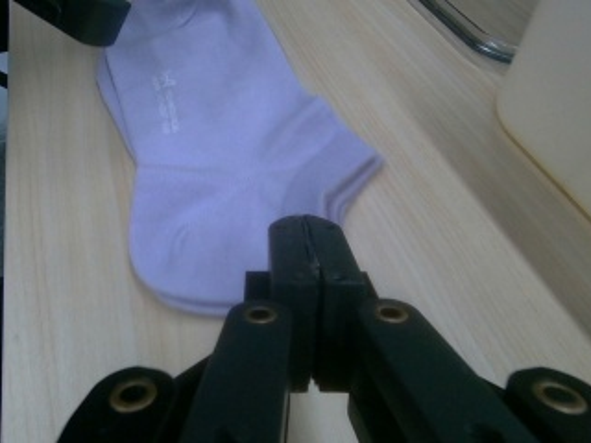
Input: Say the depth of the surface at (477, 325).
Output: Around 13.3 centimetres.
Input: Say the depth of the surface at (54, 362).
Output: Around 12.4 centimetres.
Input: Say the depth of the surface at (235, 296).
Output: Around 13.4 centimetres.
Input: Say the depth of the surface at (394, 117).
Output: Around 18.2 centimetres.
Input: Say the depth of the surface at (399, 359).
Output: Around 5.8 centimetres.
Input: Say the depth of the surface at (204, 96).
Output: Around 18.7 centimetres.
Input: How far from the surface at (399, 359) is the surface at (242, 87)?
Output: Around 16.3 centimetres.
Input: Tell me the distance from the camera to the surface at (242, 87).
Output: Around 19.1 centimetres.
